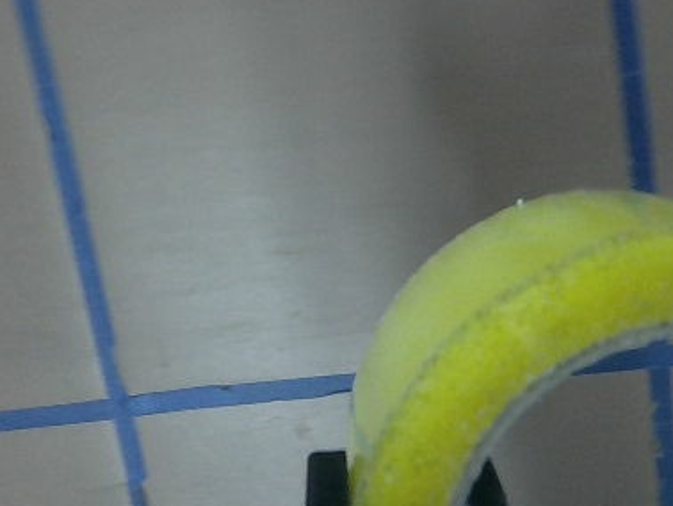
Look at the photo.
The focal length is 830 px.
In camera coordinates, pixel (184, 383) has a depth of 374 mm.
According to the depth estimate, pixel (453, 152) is 342 mm from the camera.
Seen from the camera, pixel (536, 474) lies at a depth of 375 mm.
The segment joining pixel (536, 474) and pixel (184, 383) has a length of 163 mm.
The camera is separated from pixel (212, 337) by 368 mm.
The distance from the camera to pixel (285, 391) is 373 mm.
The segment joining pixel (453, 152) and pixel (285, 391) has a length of 129 mm.
